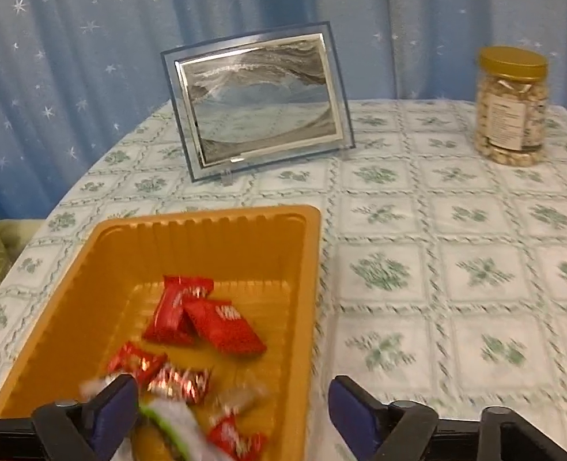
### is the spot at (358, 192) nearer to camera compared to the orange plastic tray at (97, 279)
nope

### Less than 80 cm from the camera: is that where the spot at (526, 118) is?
yep

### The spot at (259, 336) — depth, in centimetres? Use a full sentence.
Seen from the camera, the spot at (259, 336) lies at a depth of 33.6 cm.

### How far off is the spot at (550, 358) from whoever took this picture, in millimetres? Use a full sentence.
The spot at (550, 358) sits 277 mm from the camera.

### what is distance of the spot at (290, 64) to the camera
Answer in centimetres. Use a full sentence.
The depth of the spot at (290, 64) is 51.4 cm.

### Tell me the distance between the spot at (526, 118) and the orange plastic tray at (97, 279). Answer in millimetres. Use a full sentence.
The spot at (526, 118) and the orange plastic tray at (97, 279) are 511 mm apart.

